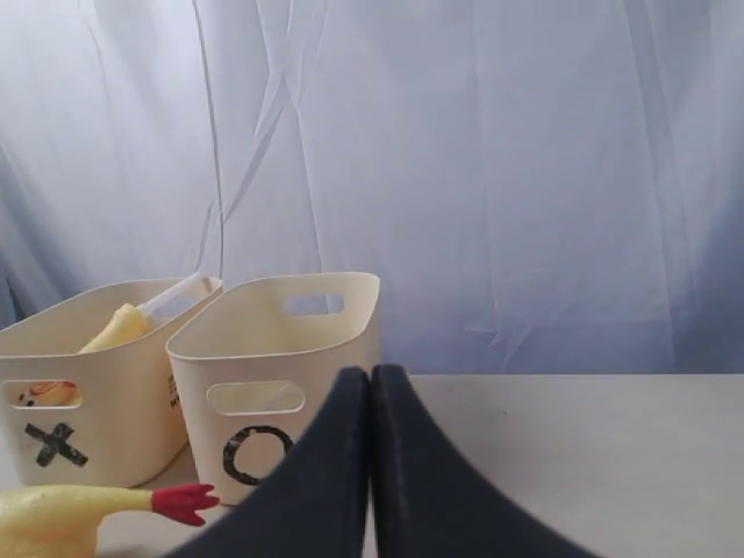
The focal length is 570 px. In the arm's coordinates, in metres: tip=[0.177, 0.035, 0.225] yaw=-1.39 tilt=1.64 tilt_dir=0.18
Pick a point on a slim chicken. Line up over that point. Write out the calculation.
Slim chicken: at (48, 522)
Going straight down, the gripper lands: below the image
Gap right in the image ≈ -0.231 m
Gap up in the image ≈ 0.216 m
Image right, in the arm's axes = (cos(yaw), sin(yaw)) = (cos(-1.39), sin(-1.39)) = (0.180, -0.984)
Image up, in the arm's axes = (-sin(yaw), cos(yaw)) = (0.984, 0.180)
Move = gap right × image right + gap up × image up = -0.231 × (0.180, -0.984) + 0.216 × (0.984, 0.180) = (0.171, 0.266) m
New position = tip + move = (0.177, 0.035) + (0.171, 0.266) = (0.348, 0.301) m
Distance to move = √(0.171² + 0.266²) = 0.316 m
Lined up before the move (within 0.02 m)? 0.316 ≥ 0.02, so no
